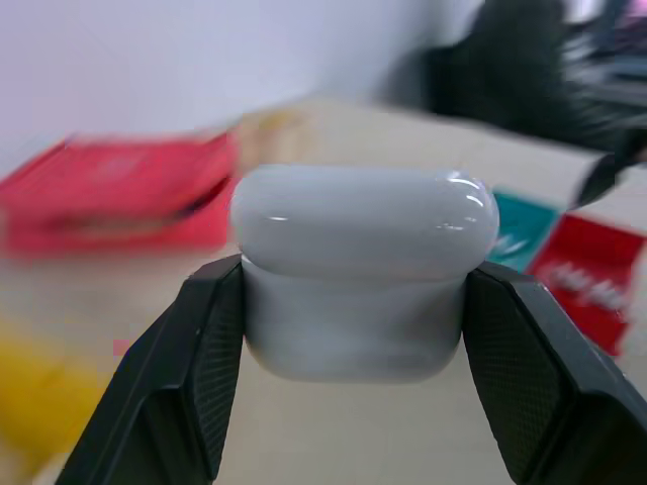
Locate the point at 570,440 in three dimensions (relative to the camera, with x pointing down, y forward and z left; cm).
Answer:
(3.1, 6.1, -3.8)

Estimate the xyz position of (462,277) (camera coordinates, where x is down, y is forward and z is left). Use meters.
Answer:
(0.007, 0.086, -0.030)

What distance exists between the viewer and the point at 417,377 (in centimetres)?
9.0

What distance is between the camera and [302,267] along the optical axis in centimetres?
8.1

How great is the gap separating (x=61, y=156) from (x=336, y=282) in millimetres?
521

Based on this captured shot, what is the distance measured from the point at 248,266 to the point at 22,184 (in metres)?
0.451

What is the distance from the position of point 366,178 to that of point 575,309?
0.287 meters

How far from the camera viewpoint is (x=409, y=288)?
84 millimetres

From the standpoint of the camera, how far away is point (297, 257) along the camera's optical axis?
3.15 inches

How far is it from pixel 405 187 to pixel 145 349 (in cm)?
5.5

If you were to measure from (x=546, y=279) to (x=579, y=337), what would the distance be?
324mm

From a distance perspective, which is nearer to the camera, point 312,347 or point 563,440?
point 563,440

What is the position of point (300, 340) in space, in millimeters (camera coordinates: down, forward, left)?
(21, 88, 5)

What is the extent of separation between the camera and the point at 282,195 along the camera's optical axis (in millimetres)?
78

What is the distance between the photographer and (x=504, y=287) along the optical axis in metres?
0.076

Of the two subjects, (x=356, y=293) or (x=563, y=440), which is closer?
(x=563, y=440)

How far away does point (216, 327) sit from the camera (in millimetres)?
73

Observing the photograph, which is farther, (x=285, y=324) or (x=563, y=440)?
(x=285, y=324)

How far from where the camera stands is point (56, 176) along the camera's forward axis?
1.418 ft

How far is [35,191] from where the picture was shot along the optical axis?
1.319 feet

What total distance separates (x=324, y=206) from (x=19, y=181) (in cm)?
47.6
